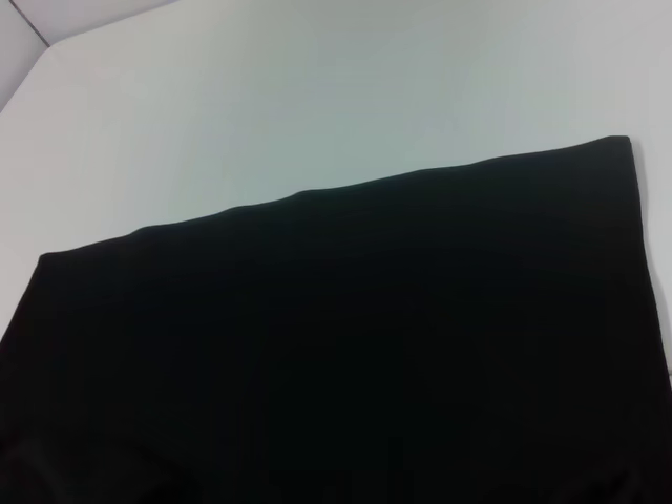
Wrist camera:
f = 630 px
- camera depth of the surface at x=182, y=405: 17.3in
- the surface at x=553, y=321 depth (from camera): 14.5in
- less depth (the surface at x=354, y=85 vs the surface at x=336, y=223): the surface at x=336, y=223
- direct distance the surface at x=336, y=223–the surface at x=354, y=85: 7.0in
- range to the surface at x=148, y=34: 34.7in
